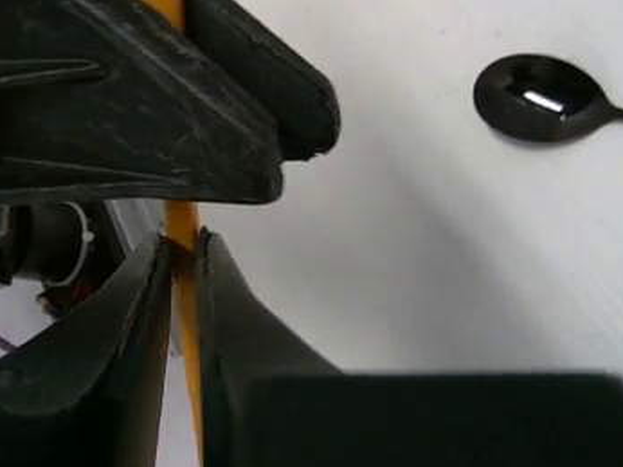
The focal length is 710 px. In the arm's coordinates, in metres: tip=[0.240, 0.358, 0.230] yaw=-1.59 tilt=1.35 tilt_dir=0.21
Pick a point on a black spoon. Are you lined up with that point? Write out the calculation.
Black spoon: pixel (535, 98)
Going straight down, the gripper lands at: (577, 337)
Error right in the image ≈ 0.007 m, after correcting for the viewing angle (in raw pixels, the point is left of the landing spot)
Error up in the image ≈ 0.099 m
Image right, in the arm's axes = (cos(yaw), sin(yaw)) = (cos(-1.59), sin(-1.59)) = (-0.019, -1.000)
Image up, in the arm's axes = (-sin(yaw), cos(yaw)) = (1.000, -0.019)
Move = error right × image right + error up × image up = 0.007 × (-0.019, -1.000) + 0.099 × (1.000, -0.019) = (0.099, -0.009) m
Target = tip + move = (0.240, 0.358) + (0.099, -0.009) = (0.339, 0.349) m
Distance to move = √(0.099² + (-0.009)²) = 0.099 m
Lined up (within 0.02 m)? 0.099 ≥ 0.02, so no
